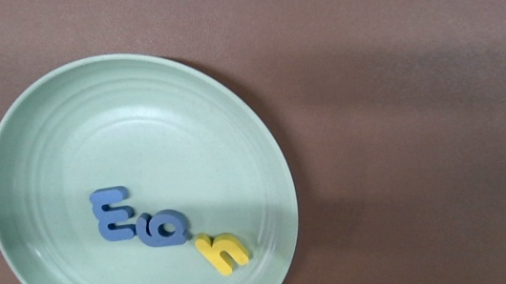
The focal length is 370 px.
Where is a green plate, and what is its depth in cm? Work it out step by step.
Location: (51, 121)
Edge pixels: (1, 121), (282, 281)
Size in the image = sqrt((282 - 1)^2 + (281 - 121)^2) = 323 px
True size: about 19.7 cm
Distance from the camera = focal length * true size / size in the image = 370 * 19.7 / 323 = 22.6 cm
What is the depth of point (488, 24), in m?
0.202
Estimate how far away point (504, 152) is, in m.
0.222
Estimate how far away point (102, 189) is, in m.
0.249
